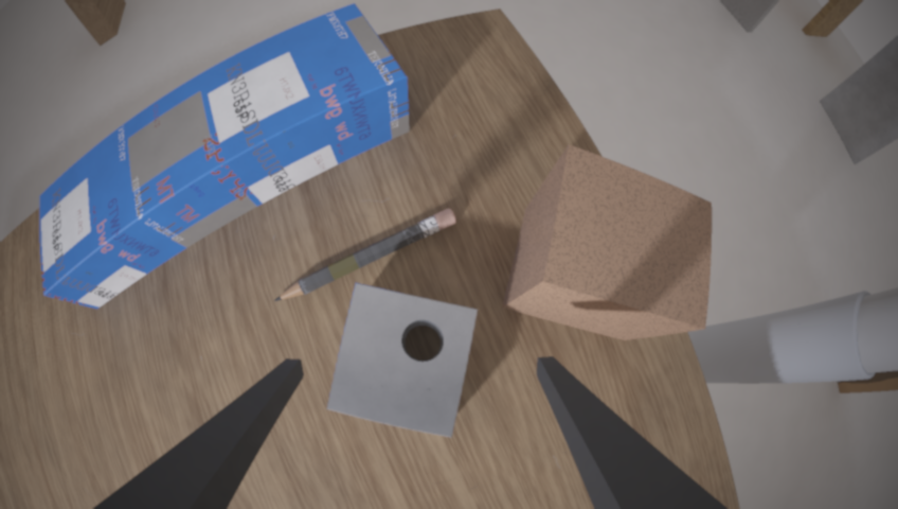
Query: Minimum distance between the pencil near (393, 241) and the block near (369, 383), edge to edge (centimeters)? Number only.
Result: 1.3
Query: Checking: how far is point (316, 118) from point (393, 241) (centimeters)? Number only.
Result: 7.8
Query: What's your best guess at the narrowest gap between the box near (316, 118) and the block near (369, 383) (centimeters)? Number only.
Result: 8.1
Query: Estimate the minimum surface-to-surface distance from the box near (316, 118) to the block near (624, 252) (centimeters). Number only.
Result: 8.8
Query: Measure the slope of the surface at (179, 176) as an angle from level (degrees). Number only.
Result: 0
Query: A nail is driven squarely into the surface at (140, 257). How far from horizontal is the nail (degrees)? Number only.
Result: 0
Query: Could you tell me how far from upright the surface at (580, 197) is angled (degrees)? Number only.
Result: 90
